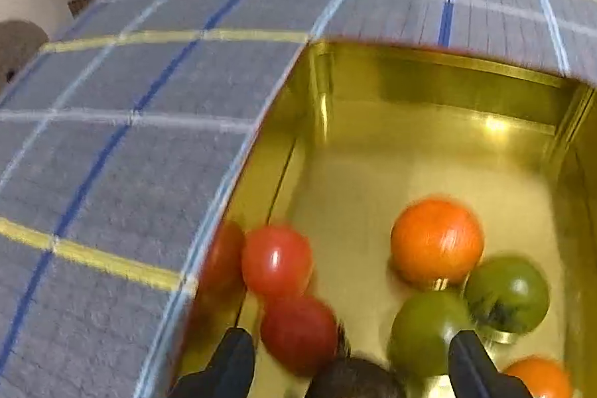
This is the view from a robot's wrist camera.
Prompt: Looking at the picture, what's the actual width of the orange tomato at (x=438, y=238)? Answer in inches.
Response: 1.6

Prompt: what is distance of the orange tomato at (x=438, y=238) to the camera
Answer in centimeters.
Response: 16.5

